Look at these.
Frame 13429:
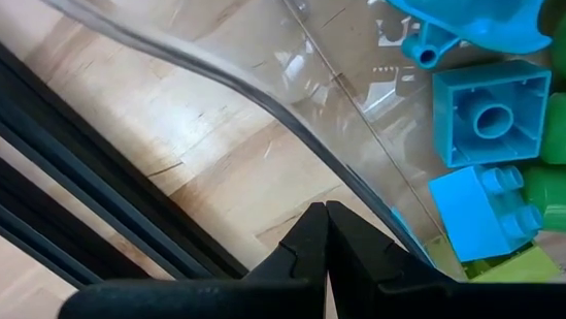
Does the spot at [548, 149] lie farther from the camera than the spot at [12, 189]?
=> no
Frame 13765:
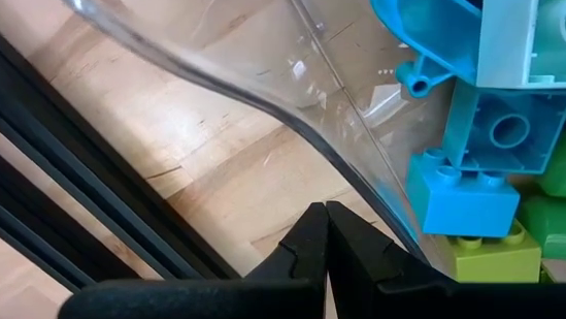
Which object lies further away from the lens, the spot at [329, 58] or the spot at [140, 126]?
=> the spot at [140, 126]
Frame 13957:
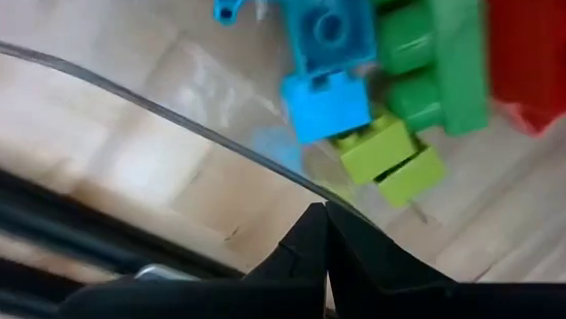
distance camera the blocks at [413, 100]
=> around 15.9 centimeters
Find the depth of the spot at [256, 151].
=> around 17.8 centimeters
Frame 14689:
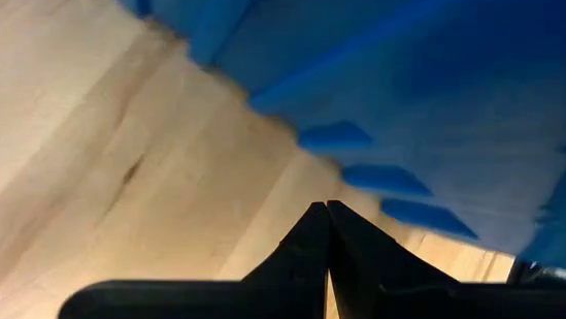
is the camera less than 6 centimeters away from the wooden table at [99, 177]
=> no
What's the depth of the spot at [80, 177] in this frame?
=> around 13.4 centimeters
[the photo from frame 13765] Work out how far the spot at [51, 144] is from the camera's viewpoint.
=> around 15.7 centimeters
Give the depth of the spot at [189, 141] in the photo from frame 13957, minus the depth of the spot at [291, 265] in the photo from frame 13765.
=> 10.5 centimeters
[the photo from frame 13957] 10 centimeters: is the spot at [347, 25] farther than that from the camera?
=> yes
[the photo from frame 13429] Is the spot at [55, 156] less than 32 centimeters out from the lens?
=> yes
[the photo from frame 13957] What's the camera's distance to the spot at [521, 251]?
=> around 27.3 centimeters
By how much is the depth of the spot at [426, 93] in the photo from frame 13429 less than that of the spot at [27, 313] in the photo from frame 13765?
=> 9.5 centimeters
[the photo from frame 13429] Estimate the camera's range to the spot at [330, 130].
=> around 14.5 centimeters
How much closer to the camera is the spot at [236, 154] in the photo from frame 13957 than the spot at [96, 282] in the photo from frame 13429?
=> 2.7 centimeters
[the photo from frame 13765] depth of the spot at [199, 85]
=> around 14.2 centimeters
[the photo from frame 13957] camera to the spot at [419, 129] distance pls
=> around 16.7 centimeters
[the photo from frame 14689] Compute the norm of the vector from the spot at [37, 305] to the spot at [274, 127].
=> around 11.8 centimeters
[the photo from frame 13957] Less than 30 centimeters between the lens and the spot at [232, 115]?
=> yes
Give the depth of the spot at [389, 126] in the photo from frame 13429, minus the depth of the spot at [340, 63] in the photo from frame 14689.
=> 5.0 centimeters
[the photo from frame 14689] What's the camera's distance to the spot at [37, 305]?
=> around 12.7 centimeters
